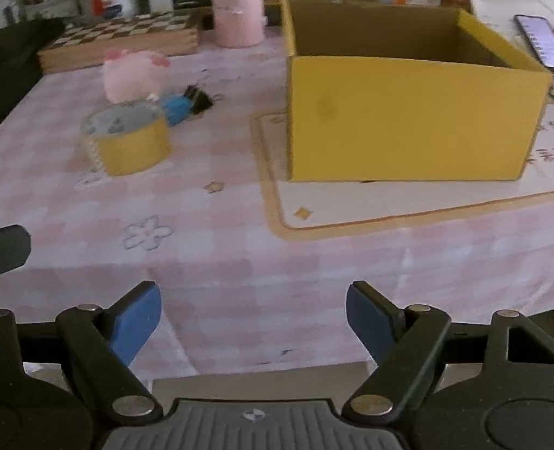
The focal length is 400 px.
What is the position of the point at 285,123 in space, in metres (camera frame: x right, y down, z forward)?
(0.010, -0.111, 0.439)

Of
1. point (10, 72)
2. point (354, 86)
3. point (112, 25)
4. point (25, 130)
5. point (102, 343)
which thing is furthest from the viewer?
point (112, 25)

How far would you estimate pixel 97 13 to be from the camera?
687 millimetres

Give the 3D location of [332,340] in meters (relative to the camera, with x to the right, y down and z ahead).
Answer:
(0.055, 0.113, 0.387)

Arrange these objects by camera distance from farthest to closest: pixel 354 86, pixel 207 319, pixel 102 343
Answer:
pixel 207 319 → pixel 354 86 → pixel 102 343

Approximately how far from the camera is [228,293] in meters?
0.322

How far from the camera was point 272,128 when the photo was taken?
43.5 centimetres

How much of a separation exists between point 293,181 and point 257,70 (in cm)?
26.9

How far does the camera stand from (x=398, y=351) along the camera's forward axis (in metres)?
0.075

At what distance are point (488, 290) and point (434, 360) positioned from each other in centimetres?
35.2

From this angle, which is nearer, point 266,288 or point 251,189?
point 266,288

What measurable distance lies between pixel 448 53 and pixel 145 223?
43.3 cm

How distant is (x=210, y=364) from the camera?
40.8 centimetres

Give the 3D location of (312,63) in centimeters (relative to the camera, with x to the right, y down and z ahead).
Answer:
(2.8, -11.9, 28.5)

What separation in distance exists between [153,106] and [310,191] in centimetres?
18.9

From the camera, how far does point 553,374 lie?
60mm

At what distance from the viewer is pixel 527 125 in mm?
319

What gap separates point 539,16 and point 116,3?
86.6cm

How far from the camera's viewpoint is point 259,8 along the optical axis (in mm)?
609

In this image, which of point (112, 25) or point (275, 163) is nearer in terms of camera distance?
point (275, 163)

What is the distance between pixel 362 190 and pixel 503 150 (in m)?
0.145

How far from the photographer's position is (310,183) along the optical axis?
363mm

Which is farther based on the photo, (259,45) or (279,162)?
(259,45)
